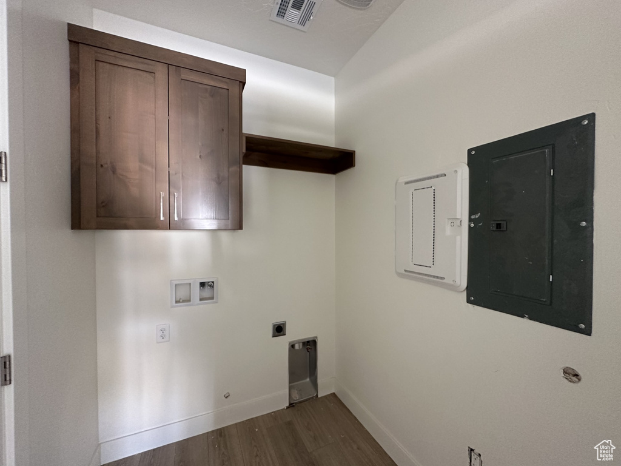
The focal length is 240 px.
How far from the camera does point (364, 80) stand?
1793 mm

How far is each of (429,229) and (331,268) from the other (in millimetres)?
1076

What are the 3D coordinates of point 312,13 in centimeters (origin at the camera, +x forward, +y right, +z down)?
(149, 1, -134)

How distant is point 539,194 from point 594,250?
232 mm

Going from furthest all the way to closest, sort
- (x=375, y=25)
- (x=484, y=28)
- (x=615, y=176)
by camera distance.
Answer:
(x=375, y=25)
(x=484, y=28)
(x=615, y=176)

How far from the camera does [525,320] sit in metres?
0.91

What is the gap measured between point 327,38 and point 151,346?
243 cm

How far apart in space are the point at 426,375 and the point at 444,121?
134 cm

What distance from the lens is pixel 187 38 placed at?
1.69 m

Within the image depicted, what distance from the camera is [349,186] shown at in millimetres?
1982

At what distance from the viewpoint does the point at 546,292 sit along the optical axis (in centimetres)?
84

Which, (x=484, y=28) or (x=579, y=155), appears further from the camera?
(x=484, y=28)

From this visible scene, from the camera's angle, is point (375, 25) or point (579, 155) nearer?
point (579, 155)

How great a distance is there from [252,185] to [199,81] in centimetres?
72

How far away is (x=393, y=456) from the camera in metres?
1.51

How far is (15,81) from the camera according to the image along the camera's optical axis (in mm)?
848

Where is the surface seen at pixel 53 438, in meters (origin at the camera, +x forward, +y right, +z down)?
(1.04, -1.10, 0.88)

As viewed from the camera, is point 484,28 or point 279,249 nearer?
point 484,28

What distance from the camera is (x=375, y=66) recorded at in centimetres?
168

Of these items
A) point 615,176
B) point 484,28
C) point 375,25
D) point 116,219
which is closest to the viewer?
point 615,176

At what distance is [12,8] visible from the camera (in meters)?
0.83

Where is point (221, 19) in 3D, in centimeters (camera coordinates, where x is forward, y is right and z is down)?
(155, -57, -136)

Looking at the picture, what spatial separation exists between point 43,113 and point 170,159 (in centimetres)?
48
